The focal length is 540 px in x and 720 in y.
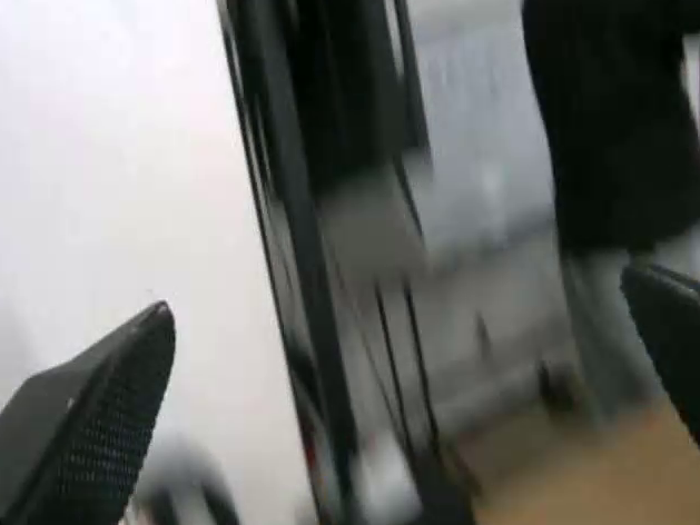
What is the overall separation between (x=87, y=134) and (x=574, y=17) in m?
0.95

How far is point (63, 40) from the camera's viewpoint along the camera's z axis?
60.0cm

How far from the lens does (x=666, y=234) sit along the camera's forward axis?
1.08 meters

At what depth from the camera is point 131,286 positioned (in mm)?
622

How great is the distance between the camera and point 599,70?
110.3cm

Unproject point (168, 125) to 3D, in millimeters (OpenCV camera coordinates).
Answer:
(-213, -121, 638)

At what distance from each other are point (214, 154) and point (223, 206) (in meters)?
0.05

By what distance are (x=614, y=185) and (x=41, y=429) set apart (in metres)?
1.20

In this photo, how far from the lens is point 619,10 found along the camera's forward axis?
3.483 feet

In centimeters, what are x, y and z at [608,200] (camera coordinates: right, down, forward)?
(53.6, -9.6, 112.4)

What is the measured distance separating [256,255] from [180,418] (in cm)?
17.1

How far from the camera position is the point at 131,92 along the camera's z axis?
62.4cm

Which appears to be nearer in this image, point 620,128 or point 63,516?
point 63,516

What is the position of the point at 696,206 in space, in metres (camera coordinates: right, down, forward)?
(0.698, -0.085, 1.089)

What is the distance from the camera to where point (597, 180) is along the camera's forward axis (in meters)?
1.14

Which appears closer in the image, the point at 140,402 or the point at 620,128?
the point at 140,402

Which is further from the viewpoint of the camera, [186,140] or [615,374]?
[615,374]

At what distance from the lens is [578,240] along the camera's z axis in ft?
3.90

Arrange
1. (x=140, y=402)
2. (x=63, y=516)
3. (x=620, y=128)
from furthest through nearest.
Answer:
(x=620, y=128) > (x=140, y=402) > (x=63, y=516)

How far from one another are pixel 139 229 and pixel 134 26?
7.01 inches

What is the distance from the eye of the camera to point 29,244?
0.58 meters

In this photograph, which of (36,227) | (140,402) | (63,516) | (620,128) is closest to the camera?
(63,516)

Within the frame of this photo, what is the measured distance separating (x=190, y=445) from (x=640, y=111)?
3.216 feet
